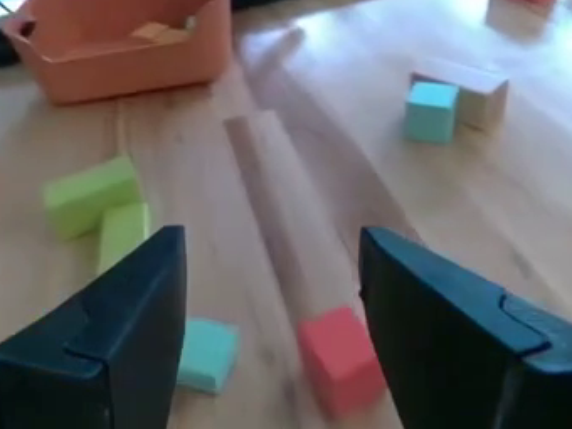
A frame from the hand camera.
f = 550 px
How far should the jaws open to grab the light green bar block at 100,189 in centimeters?

About 3.3 centimetres, judging by the image.

what length is the light green bar block at 100,189
[centimeters]

Best guess, 6.2 centimetres.

How far apart, point to point, are the light green bar block at 100,189 and the teal block at 211,338 in centimeters?

roughly 13.3 centimetres

depth check: the teal block at 211,338 vs the light green bar block at 100,189, which is farther

The light green bar block, by depth.

